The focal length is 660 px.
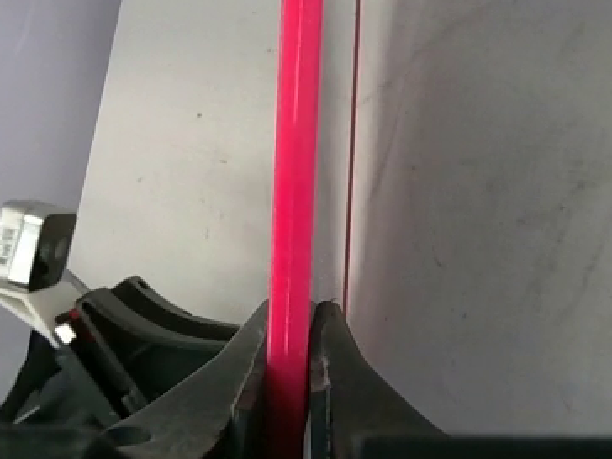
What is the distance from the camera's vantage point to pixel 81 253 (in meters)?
0.766

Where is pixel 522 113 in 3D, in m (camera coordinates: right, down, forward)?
(0.104, -0.056, 0.315)

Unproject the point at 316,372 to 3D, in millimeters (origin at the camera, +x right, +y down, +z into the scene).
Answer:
(2, 23, 105)

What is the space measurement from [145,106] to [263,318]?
0.576 m

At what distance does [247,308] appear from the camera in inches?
18.80

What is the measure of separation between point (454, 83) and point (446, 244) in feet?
0.286

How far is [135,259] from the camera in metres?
0.644

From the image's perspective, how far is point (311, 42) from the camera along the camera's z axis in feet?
0.330

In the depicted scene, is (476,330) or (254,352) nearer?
(254,352)

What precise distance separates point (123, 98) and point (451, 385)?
0.528 metres

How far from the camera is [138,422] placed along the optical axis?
0.278 feet

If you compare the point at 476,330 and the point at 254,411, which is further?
the point at 476,330

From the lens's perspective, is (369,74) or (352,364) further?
(369,74)

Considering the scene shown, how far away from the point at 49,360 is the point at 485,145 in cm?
25.0

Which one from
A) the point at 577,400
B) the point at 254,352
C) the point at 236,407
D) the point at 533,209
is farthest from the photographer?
the point at 533,209

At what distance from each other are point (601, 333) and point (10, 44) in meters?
0.710

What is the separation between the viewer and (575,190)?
0.941 ft

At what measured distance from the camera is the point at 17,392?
35.4 centimetres

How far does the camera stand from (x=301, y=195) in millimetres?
100

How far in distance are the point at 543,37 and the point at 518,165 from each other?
0.202ft

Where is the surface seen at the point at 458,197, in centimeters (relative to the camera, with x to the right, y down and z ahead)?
(7.9, -1.6, 33.9)

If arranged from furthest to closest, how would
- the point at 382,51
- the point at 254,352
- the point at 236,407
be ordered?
the point at 382,51 → the point at 254,352 → the point at 236,407

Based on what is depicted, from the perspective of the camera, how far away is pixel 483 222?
0.324 metres
